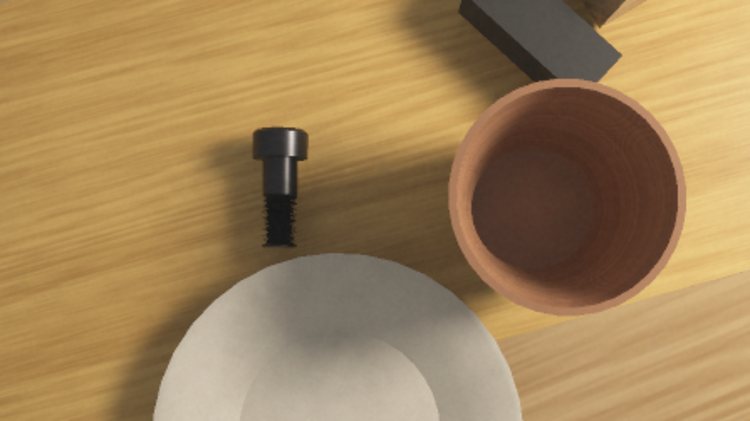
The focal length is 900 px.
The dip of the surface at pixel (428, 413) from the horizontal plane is 1°.
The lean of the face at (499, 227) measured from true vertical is 90°.
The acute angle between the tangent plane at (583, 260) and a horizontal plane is 80°.
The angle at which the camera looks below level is 87°.
